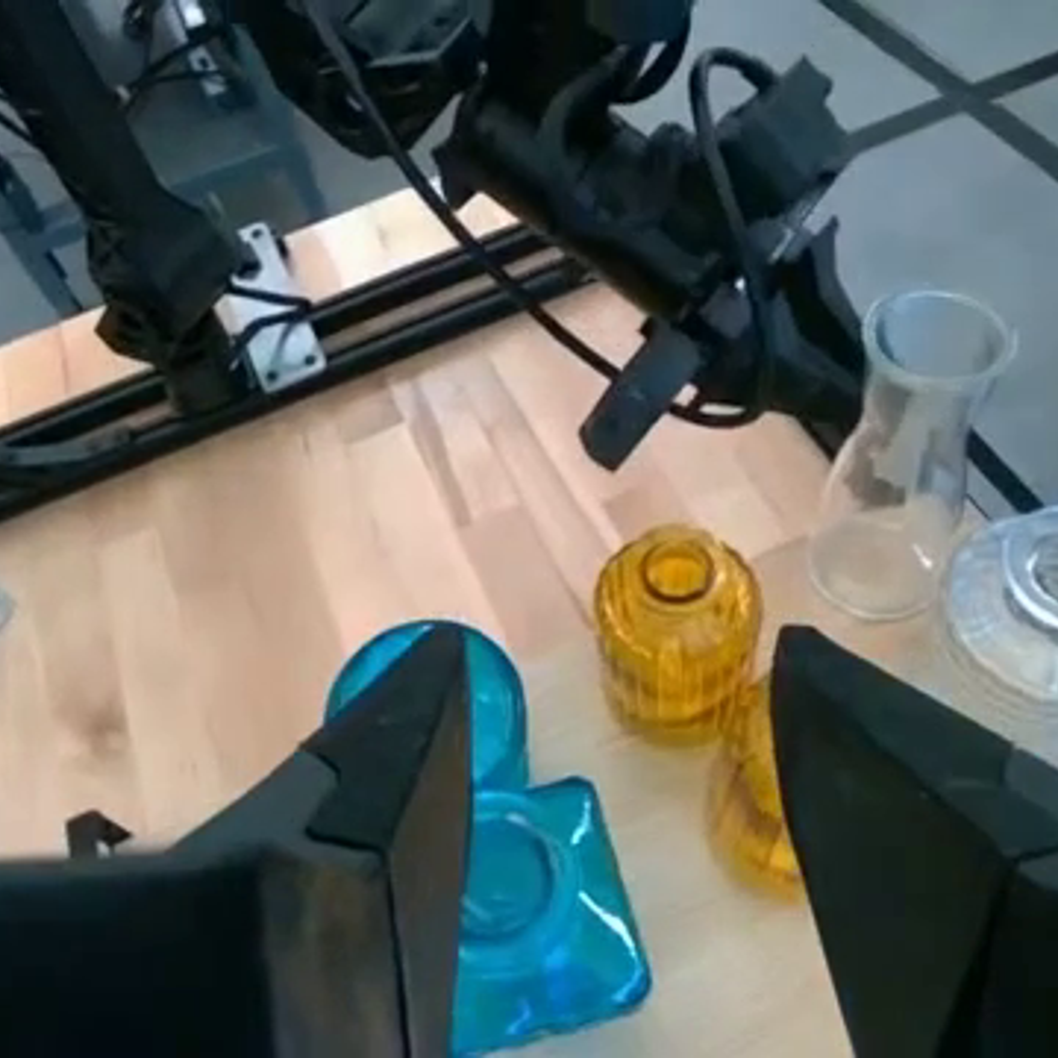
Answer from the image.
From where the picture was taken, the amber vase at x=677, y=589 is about 33.0 cm away.
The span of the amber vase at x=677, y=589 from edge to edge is 5.5 cm.
